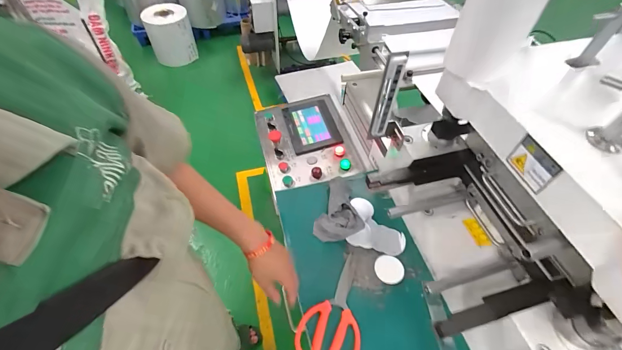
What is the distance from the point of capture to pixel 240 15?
98.73 inches

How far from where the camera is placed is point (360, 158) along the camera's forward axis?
33.70 inches

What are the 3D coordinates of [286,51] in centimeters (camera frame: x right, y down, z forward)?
(-18.7, -94.3, 232.2)

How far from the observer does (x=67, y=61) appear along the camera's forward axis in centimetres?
23.6

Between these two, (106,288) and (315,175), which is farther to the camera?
(315,175)

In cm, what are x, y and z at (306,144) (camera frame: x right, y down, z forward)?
(-1.3, -8.9, 89.6)

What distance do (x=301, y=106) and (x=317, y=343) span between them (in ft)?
2.208

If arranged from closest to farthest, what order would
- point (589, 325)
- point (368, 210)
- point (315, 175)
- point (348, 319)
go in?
point (589, 325) < point (348, 319) < point (368, 210) < point (315, 175)

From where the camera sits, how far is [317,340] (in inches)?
22.08

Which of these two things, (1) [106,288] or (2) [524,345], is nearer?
(1) [106,288]

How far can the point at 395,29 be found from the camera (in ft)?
2.650

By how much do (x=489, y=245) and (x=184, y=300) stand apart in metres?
0.560

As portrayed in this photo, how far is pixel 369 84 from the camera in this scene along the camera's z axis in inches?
33.78

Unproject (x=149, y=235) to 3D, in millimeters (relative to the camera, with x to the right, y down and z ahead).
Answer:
(-136, 51, 255)

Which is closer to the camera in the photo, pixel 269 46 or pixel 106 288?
pixel 106 288

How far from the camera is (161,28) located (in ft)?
7.331

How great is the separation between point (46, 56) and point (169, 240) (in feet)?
0.536

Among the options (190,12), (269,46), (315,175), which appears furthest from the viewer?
(190,12)

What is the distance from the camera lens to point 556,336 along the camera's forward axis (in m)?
0.434

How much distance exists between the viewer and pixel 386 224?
28.12 inches

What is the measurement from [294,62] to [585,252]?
2213 mm

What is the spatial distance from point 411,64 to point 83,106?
801 mm

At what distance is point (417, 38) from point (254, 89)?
1603 mm
